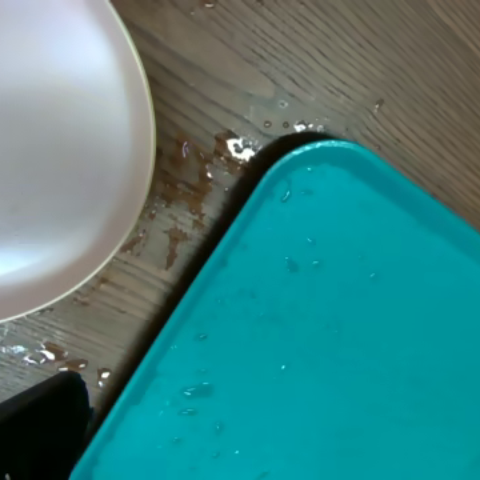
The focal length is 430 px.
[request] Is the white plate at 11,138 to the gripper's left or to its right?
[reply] Left.
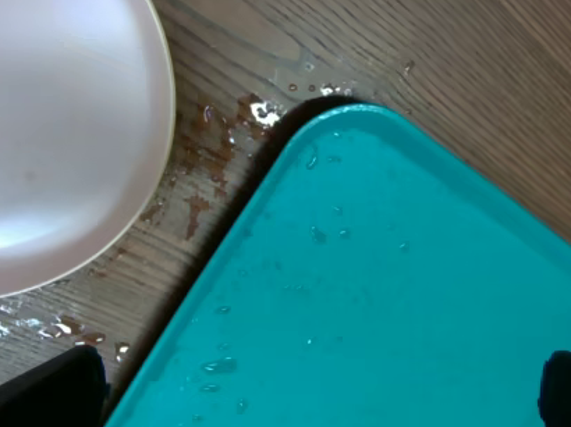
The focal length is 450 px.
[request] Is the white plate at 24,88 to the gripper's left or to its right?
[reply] Left.
